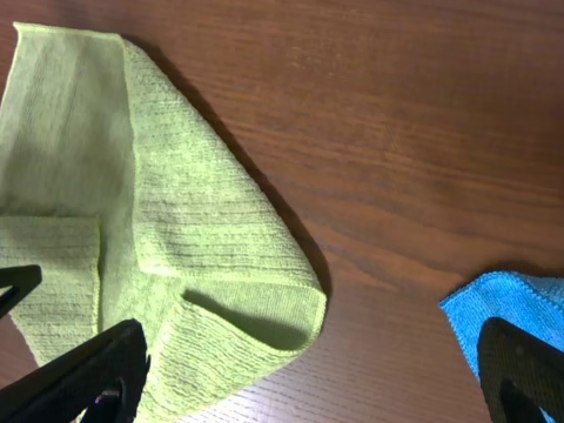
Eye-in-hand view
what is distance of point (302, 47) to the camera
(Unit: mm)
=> 278 mm.
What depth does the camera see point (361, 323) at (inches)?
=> 10 in.
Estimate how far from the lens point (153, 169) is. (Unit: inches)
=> 12 in.
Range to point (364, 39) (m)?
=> 0.27 m.
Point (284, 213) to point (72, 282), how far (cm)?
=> 17 cm.
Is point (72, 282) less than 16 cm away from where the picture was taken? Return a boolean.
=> False
